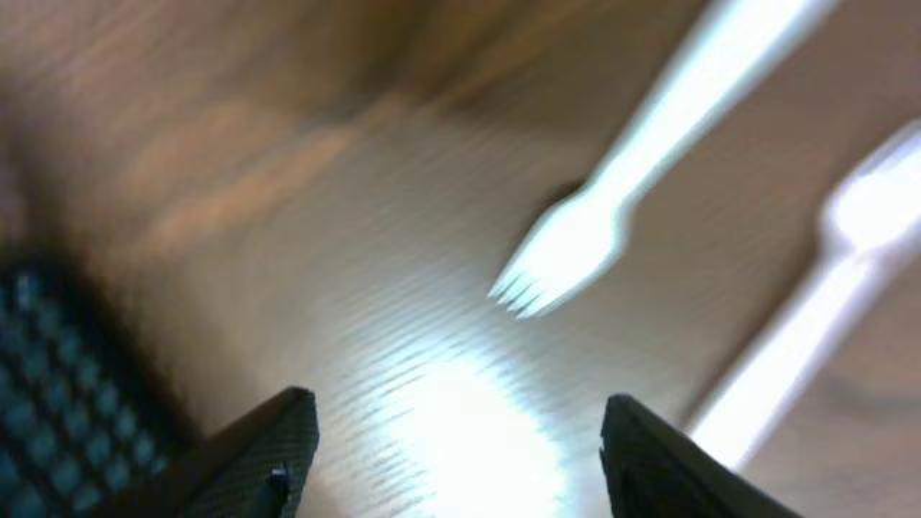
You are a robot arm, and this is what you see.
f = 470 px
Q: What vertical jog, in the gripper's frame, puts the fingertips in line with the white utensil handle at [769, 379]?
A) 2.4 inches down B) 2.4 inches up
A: A
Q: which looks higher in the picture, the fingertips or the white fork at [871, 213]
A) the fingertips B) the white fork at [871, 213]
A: B
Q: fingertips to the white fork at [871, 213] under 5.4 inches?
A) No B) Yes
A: A
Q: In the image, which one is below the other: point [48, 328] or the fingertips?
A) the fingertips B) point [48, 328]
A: A
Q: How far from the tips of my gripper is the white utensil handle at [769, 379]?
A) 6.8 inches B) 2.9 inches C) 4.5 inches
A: A
